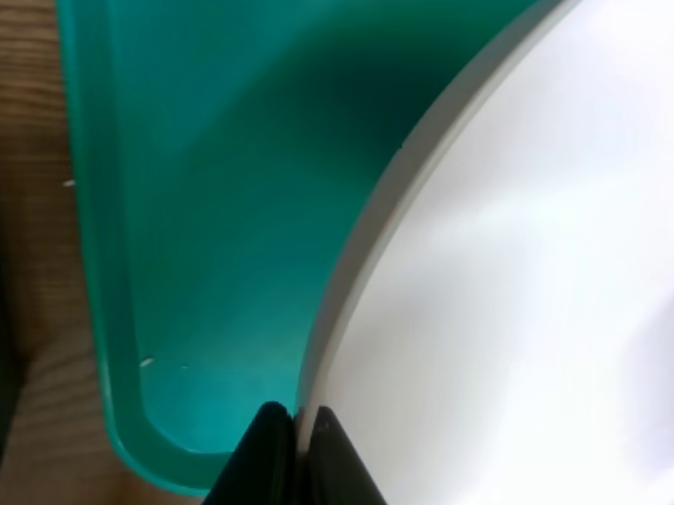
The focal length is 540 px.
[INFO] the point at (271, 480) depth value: 2.6 in
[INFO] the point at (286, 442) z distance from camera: 3.1 in
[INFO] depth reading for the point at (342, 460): 2.8 in
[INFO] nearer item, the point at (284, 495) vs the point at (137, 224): The point at (284, 495)
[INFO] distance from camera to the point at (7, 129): 8.2 in
